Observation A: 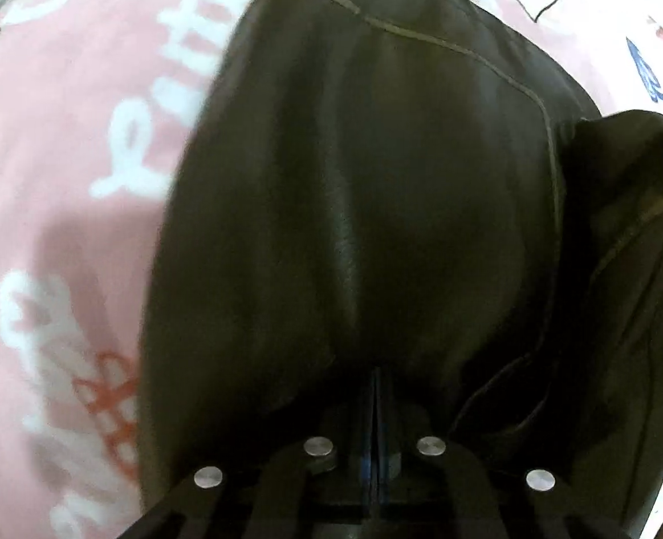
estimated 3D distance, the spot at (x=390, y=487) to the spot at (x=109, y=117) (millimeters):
126
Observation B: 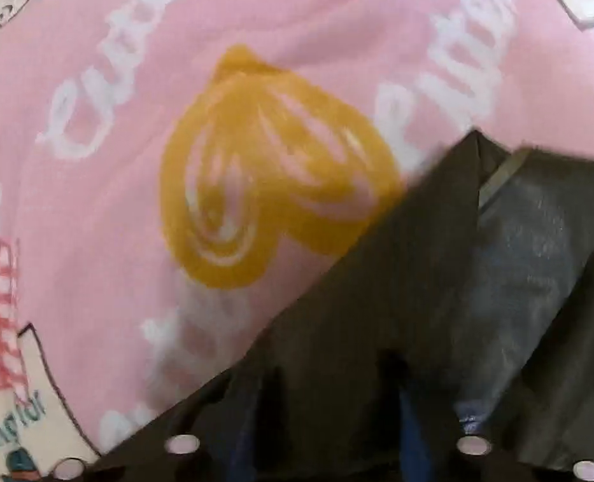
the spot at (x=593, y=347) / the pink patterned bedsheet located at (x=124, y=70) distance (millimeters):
293
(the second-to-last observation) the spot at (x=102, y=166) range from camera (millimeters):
83
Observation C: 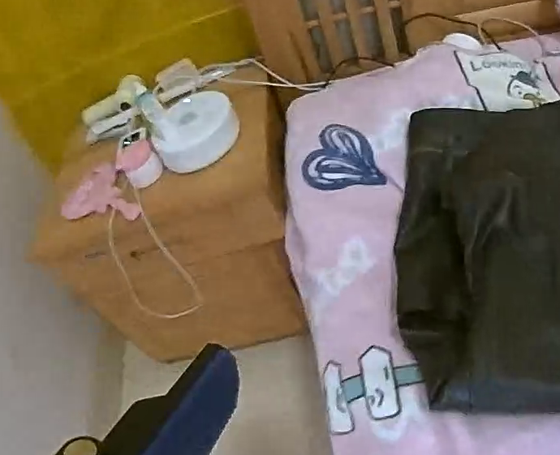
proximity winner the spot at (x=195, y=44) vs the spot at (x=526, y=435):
spot at (x=526, y=435)
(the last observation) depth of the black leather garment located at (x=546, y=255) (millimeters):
180
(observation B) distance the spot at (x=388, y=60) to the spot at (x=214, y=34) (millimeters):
97
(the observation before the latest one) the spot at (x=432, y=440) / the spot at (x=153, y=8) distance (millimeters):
261
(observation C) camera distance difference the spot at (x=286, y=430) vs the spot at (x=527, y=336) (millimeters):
311
